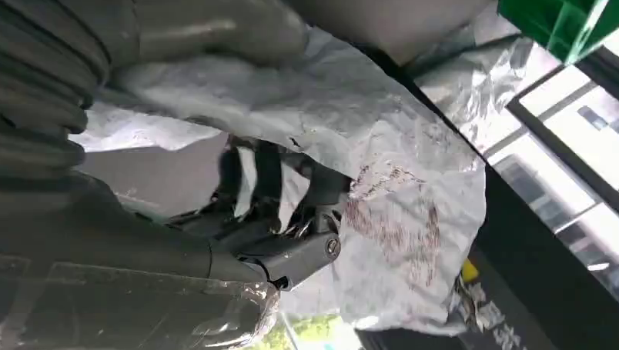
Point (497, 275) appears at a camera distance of 23.6 cm.
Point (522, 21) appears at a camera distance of 37.9 cm.
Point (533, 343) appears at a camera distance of 21.7 cm.
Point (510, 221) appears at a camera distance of 24.2 cm.
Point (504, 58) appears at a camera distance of 40.5 cm.
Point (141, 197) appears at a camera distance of 32.8 cm.
